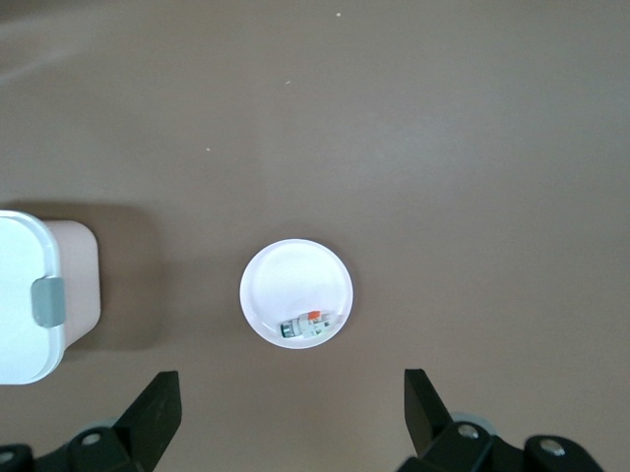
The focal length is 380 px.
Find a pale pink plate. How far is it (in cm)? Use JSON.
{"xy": [281, 275], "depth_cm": 63.2}
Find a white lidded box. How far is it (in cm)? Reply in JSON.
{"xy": [20, 295], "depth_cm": 49.7}
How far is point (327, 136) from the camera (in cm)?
61.0
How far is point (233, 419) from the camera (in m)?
0.671
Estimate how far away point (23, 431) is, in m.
0.690
